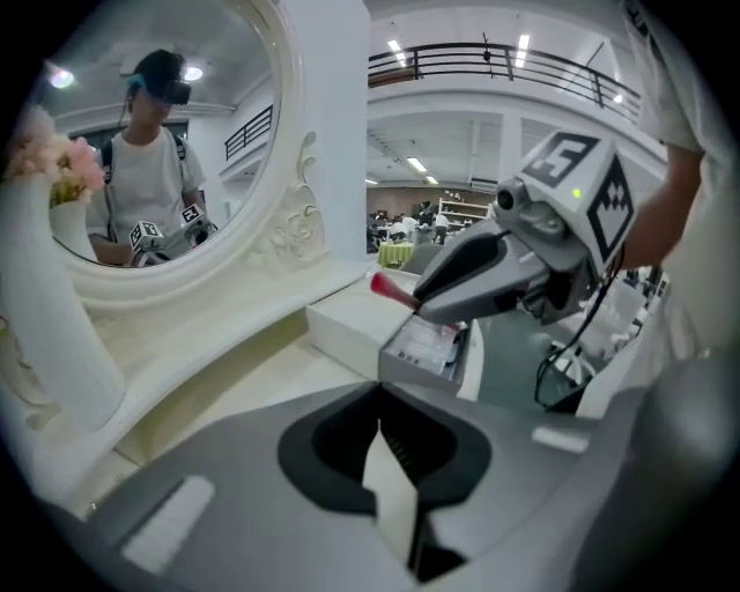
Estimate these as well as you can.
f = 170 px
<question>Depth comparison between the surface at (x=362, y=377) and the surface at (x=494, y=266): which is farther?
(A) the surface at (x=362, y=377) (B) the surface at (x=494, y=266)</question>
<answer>A</answer>
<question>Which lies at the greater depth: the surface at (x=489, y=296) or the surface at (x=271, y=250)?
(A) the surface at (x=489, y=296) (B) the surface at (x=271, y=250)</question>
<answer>B</answer>
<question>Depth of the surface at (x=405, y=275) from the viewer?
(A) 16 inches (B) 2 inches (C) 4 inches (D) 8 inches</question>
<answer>A</answer>
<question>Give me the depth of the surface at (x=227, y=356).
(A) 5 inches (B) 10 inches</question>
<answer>B</answer>
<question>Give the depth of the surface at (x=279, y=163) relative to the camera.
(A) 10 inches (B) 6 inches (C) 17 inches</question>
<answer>A</answer>
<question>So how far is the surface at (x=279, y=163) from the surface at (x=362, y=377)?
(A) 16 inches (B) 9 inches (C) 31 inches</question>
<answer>A</answer>
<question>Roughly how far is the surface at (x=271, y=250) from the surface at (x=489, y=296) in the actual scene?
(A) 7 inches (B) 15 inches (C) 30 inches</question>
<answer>B</answer>
